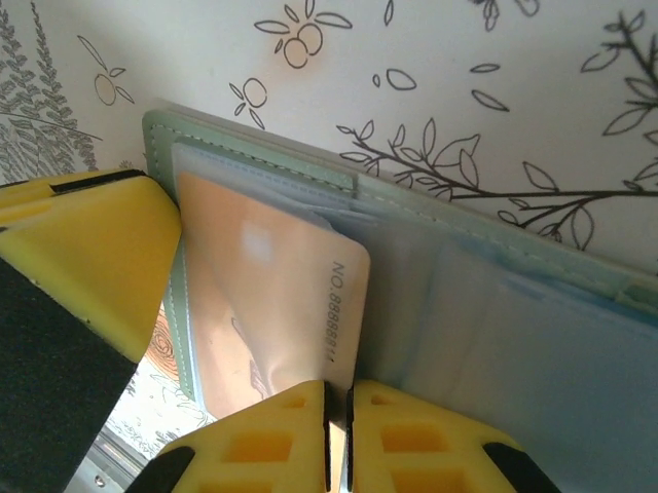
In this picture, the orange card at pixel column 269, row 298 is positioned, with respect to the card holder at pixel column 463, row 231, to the left.
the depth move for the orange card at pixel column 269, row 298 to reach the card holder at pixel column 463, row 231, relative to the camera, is closer
